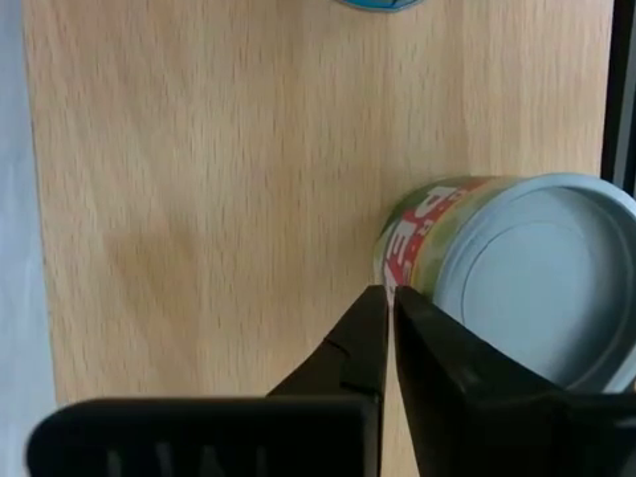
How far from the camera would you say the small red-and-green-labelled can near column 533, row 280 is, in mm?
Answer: 109 mm.
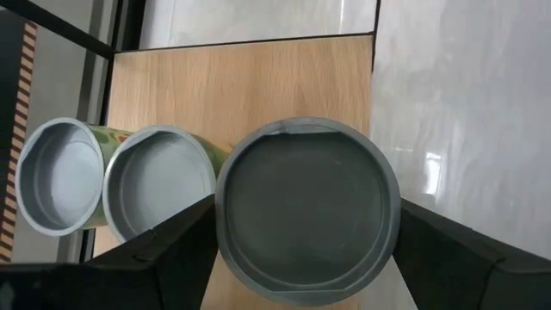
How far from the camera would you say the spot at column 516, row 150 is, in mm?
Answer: 177 mm.
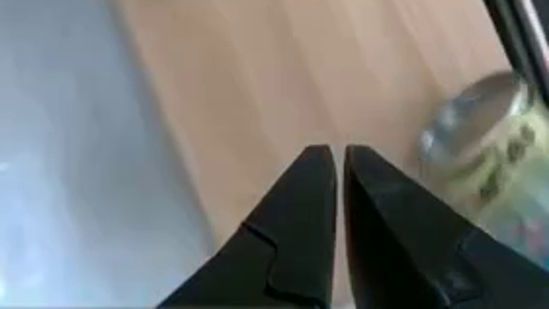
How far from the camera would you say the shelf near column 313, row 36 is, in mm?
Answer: 337 mm.
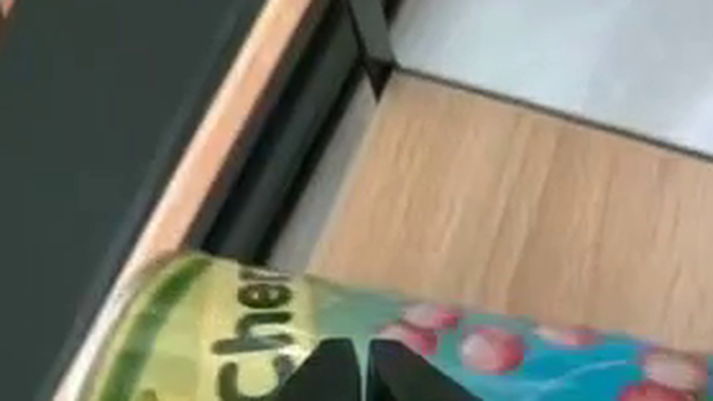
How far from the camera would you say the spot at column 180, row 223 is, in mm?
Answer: 225 mm.
